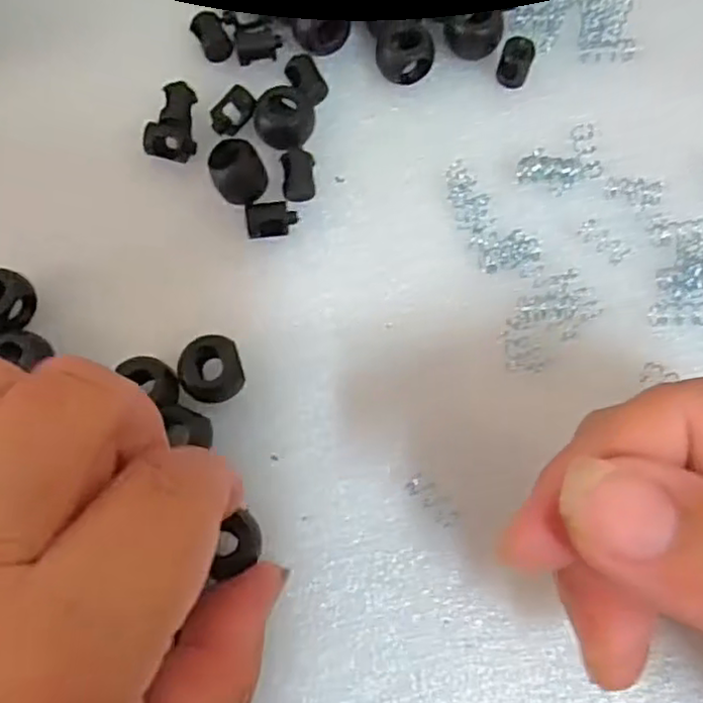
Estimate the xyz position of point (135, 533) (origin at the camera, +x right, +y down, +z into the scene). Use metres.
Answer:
(-0.036, 0.030, 0.113)

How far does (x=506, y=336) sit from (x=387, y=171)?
0.062 meters

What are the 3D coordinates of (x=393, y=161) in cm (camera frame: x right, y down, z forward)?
(1.3, -5.8, 20.7)

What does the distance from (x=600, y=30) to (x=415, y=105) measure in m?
0.063

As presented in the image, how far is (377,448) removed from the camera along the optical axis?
183mm

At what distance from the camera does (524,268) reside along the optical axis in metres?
0.193

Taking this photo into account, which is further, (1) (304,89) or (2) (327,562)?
(1) (304,89)

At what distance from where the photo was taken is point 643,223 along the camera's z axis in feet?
0.647

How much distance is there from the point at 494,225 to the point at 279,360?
73 mm

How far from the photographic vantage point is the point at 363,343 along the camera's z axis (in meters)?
0.192

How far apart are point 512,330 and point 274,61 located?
0.112 metres

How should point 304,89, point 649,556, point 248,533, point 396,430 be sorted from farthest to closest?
point 304,89
point 396,430
point 248,533
point 649,556

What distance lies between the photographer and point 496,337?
0.189 m

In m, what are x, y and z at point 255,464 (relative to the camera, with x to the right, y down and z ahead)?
(-0.026, 0.030, 0.182)

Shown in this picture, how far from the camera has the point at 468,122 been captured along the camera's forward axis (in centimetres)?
21.0

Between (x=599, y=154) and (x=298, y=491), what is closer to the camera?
(x=298, y=491)

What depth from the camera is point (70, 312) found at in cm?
19.2

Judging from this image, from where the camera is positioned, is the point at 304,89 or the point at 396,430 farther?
the point at 304,89

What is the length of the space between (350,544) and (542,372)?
0.070 meters

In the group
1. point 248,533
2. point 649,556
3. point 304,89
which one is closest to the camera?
point 649,556

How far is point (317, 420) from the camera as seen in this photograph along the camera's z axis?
186mm

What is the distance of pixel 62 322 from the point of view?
0.624ft
